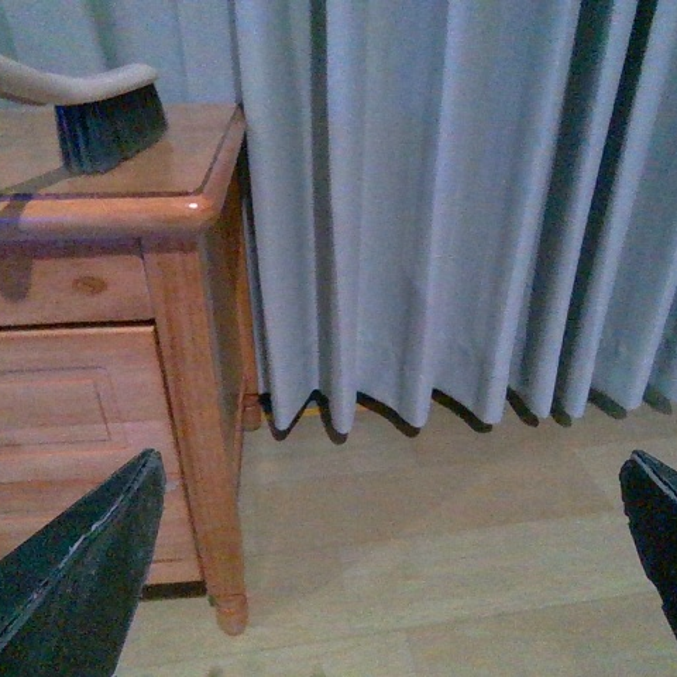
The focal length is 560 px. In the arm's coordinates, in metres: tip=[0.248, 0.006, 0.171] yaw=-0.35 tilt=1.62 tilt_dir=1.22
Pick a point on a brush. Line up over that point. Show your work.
Brush: at (75, 106)
Going straight down, the gripper lands: below the image
Offset right in the image ≈ -0.211 m
Offset up in the image ≈ 0.374 m
Image right, in the arm's axes = (cos(yaw), sin(yaw)) = (cos(-0.35), sin(-0.35)) = (0.939, -0.343)
Image up, in the arm's axes = (-sin(yaw), cos(yaw)) = (0.343, 0.939)
Move = offset right × image right + offset up × image up = -0.211 × (0.939, -0.343) + 0.374 × (0.343, 0.939) = (-0.070, 0.424) m
New position = tip + move = (0.248, 0.006) + (-0.070, 0.424) = (0.178, 0.430) m
Distance to move = √((-0.070)² + 0.424²) = 0.430 m
Already lined up (within 0.02 m)? 0.430 ≥ 0.02, so no
